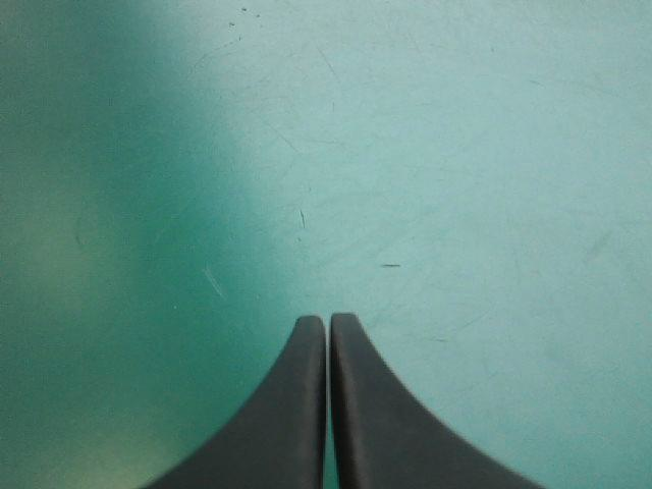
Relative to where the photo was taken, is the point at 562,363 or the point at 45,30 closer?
the point at 562,363

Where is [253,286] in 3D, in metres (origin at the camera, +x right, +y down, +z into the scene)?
(-0.033, 0.033, 0.242)

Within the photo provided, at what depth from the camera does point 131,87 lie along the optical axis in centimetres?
29.2

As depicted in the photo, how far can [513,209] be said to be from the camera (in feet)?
0.817

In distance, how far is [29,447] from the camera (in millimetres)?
221

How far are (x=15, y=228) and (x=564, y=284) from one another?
272 millimetres

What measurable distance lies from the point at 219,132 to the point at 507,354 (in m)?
0.183

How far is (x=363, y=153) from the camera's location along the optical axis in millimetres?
266

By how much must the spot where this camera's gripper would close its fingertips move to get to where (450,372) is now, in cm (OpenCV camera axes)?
(5.5, 3.6, 10.2)

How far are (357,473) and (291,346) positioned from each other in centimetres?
3.9

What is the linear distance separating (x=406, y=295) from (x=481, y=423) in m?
0.061

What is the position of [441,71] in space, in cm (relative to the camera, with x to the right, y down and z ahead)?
(6.7, -8.3, 28.3)

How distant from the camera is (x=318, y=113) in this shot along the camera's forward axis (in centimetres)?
27.8

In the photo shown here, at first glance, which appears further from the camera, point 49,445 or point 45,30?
point 45,30

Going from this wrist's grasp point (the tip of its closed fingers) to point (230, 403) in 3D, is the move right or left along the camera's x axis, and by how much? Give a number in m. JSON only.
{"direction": "left", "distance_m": 0.042}

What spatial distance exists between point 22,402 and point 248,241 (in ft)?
0.403

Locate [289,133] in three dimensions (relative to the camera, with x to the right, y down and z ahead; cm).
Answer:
(-1.8, -4.7, 27.4)

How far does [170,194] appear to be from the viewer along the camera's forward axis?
0.264 meters

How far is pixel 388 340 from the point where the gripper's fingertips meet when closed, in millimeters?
115

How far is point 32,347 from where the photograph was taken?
23.8 centimetres

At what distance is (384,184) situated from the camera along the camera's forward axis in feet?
0.848

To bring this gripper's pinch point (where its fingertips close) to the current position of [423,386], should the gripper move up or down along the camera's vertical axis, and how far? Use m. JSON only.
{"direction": "down", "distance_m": 0.041}

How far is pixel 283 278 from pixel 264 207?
0.040 metres

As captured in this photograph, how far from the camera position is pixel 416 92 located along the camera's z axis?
0.279m
